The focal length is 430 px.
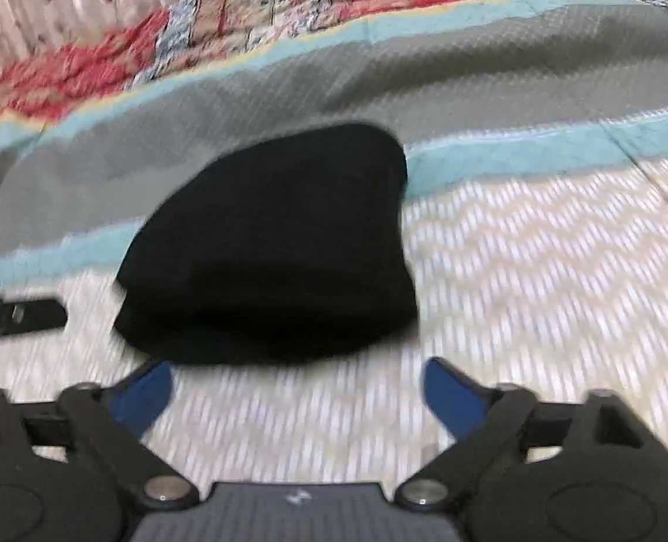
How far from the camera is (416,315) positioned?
0.894 feet

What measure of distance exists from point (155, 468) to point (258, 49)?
670 mm

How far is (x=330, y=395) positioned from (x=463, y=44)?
1.569 feet

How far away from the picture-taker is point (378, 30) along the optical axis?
0.550 meters

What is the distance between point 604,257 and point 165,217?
333 mm

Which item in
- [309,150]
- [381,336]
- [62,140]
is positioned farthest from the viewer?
[62,140]

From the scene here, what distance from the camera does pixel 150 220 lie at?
341mm

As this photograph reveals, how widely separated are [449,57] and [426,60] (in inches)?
1.23

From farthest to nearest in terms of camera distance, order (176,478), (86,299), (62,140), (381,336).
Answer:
(62,140), (86,299), (381,336), (176,478)

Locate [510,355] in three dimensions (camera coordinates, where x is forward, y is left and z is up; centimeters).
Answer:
(23.0, -10.1, -4.8)

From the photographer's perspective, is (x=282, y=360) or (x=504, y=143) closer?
(x=282, y=360)

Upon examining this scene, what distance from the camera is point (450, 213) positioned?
34.9 cm

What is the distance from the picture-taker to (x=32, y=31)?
104.9 centimetres

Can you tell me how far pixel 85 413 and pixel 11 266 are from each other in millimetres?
661

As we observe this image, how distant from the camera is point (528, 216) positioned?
317mm

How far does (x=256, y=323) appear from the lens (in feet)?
0.950

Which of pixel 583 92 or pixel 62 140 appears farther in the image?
pixel 62 140

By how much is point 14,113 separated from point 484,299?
0.979m

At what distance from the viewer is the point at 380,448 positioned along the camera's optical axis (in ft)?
0.711

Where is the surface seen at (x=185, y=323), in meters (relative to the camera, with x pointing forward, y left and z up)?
(0.303, 0.107, -0.039)

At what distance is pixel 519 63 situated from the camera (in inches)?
19.38

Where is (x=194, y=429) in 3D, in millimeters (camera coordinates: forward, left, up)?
(262, 90, -105)

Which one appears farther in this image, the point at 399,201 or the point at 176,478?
the point at 399,201
